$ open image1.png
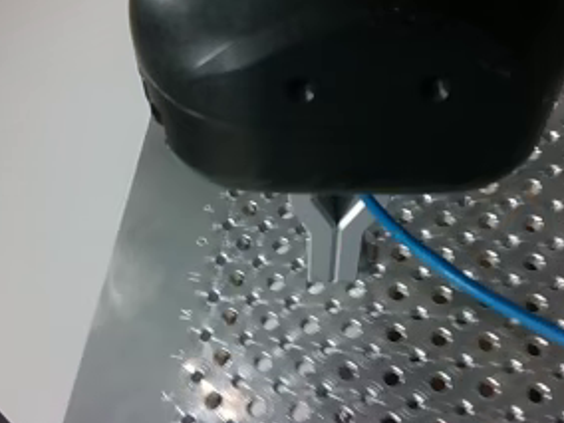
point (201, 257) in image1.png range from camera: 31.3 centimetres
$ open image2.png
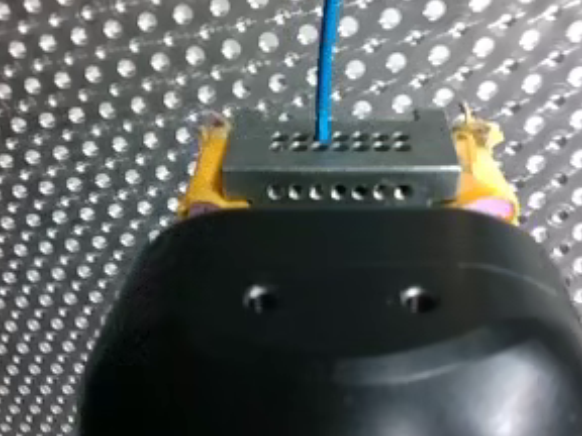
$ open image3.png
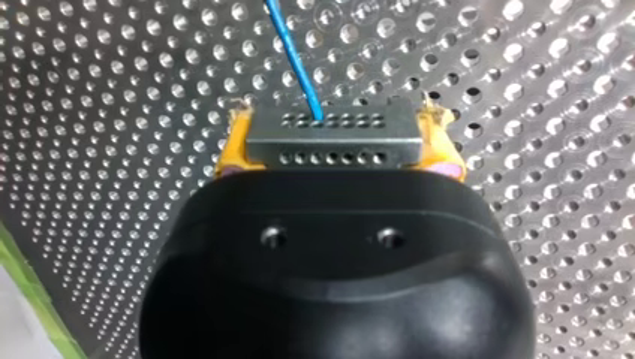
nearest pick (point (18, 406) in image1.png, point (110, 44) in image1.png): Point (18, 406) in image1.png
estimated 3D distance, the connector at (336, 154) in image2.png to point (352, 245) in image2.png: 3.7 centimetres
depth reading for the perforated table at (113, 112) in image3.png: 32.2 centimetres
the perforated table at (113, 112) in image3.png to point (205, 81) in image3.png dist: 8.6 centimetres
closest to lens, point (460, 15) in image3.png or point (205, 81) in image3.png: Point (460, 15) in image3.png
